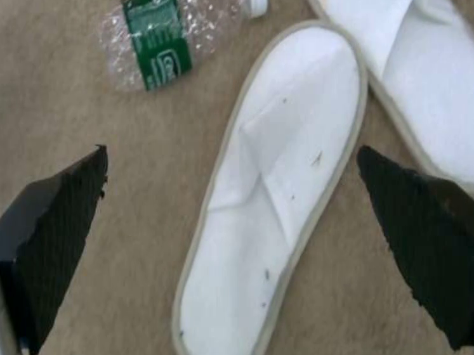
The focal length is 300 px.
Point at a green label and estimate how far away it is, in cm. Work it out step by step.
Location: (152, 12)
Endpoints: (132, 40), (182, 26)
Apparent span = sqrt((182 - 132)^2 + (40 - 26)^2) = 52 px
True span ≈ 4.9 cm
Distance from the camera = focal length * true span / apparent span = 300 * 4.9 / 52 = 28.3 cm
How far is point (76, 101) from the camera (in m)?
0.34
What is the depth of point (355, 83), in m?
0.25
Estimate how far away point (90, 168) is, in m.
0.11
